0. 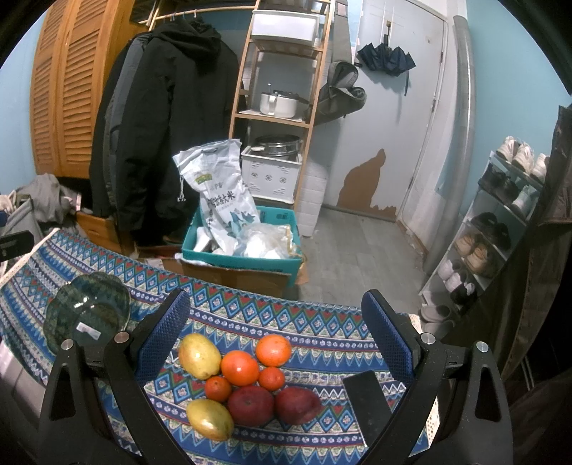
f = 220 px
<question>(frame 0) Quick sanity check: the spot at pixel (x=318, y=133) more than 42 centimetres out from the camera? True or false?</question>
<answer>True</answer>
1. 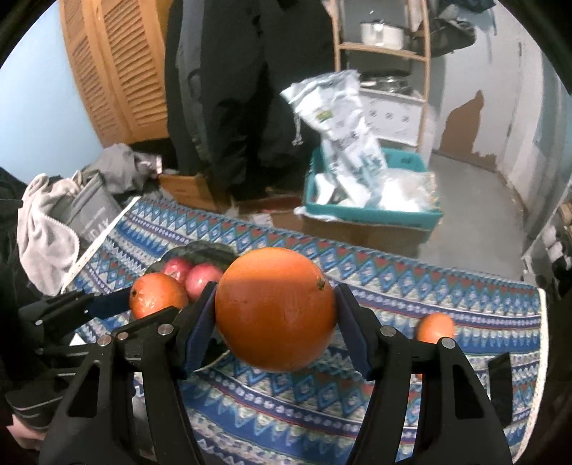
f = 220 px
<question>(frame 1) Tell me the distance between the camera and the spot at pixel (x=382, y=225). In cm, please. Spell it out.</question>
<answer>Forty-nine centimetres</answer>
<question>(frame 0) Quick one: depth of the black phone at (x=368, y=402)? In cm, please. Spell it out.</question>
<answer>Twenty-nine centimetres</answer>
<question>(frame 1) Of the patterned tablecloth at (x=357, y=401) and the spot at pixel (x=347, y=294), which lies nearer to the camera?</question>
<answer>The spot at pixel (x=347, y=294)</answer>
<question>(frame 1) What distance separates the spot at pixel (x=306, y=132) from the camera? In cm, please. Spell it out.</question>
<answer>Fifty-three centimetres</answer>
